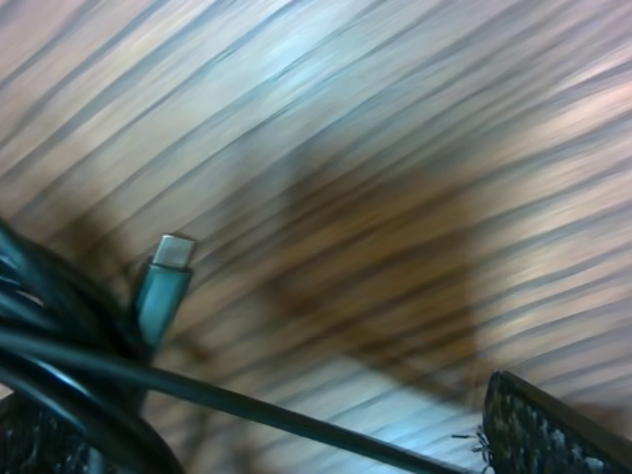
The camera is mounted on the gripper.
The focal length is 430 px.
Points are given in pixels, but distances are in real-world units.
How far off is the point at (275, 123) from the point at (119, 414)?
Looks like 7.4 cm.
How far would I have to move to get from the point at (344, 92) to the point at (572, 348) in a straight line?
8.2 cm or so.
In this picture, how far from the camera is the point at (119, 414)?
Depth: 9.1 cm.
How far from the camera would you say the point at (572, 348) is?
It's roughly 10.6 cm from the lens.
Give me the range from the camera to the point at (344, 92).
Estimated at 9.8 cm.
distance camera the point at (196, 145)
Depth: 10.1 cm.
